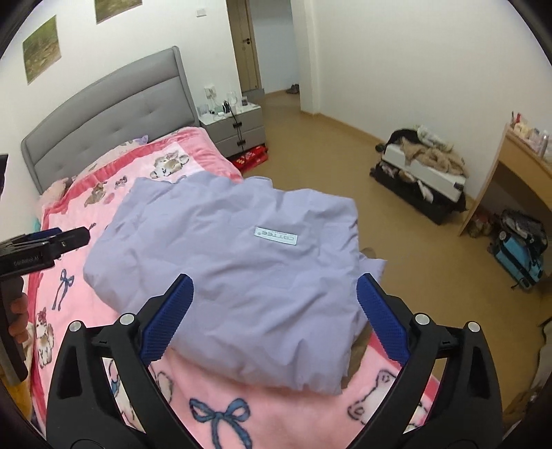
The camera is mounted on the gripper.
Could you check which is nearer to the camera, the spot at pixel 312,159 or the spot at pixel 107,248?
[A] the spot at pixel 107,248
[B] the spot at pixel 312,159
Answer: [A]
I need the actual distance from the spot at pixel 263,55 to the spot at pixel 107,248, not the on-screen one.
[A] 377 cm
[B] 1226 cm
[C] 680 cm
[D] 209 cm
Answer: [A]
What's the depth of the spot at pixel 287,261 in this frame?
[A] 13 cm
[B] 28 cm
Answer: [B]
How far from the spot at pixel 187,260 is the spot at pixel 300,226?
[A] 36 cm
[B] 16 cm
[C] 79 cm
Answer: [B]
